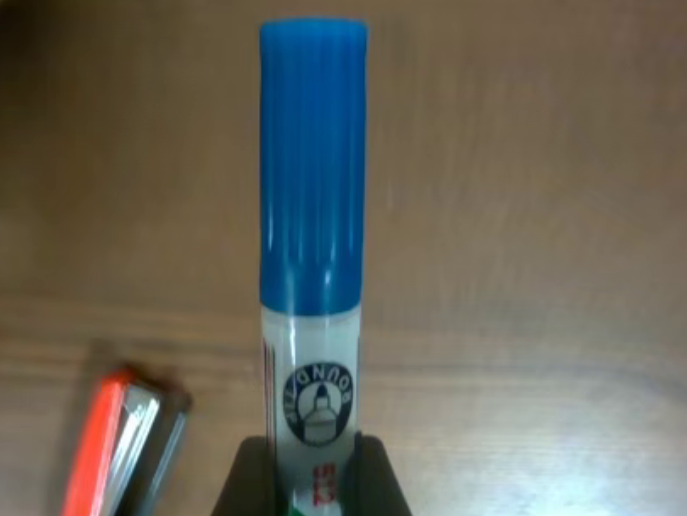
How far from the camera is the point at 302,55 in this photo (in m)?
0.071

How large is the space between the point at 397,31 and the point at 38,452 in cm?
24.7

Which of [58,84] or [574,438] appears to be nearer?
[58,84]

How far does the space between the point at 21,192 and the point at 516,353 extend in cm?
23.2

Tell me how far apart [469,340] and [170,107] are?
6.59 inches

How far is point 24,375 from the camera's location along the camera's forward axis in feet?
0.782

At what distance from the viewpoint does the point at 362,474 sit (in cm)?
7.7

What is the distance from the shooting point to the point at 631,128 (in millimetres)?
250

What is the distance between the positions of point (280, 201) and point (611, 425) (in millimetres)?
240

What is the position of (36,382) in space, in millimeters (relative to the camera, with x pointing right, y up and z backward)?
(-138, -56, -239)

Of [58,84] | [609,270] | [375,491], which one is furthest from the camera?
[609,270]

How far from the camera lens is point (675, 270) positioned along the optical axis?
25.5 cm

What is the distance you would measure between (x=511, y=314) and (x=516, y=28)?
126 mm

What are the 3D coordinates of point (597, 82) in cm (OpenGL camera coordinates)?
(11.2, 7.7, -24.8)

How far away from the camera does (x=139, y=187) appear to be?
0.237 metres

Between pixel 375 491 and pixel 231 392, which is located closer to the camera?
pixel 375 491

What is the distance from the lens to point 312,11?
0.780 feet

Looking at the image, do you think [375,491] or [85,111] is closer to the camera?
[375,491]

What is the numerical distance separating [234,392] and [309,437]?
174 millimetres

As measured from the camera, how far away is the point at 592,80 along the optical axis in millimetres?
248

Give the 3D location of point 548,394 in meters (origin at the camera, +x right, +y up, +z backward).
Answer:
(0.093, -0.062, -0.255)

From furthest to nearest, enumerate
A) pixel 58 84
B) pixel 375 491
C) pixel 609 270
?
pixel 609 270
pixel 58 84
pixel 375 491

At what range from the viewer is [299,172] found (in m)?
0.073
